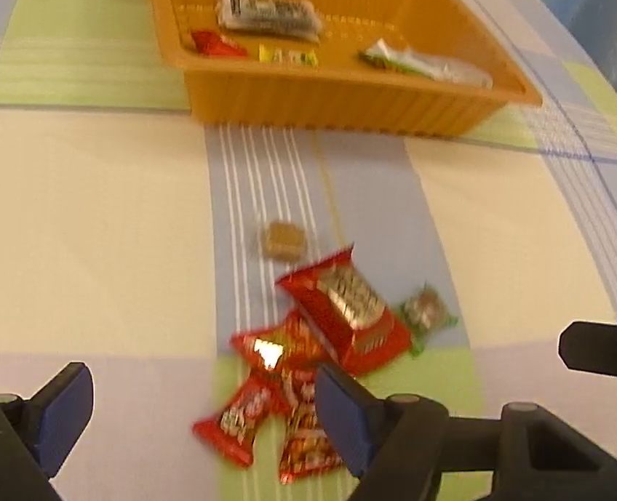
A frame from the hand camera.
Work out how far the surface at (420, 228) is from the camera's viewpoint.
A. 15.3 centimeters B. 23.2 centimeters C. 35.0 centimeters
C
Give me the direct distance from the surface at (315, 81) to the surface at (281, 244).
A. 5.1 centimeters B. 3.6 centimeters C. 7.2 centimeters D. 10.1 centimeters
D
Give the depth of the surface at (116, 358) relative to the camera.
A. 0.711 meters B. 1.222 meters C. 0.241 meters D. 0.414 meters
C
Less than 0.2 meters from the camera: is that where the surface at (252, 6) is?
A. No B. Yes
A
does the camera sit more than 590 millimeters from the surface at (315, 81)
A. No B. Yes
A
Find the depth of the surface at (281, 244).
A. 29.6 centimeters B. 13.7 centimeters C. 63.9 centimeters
A
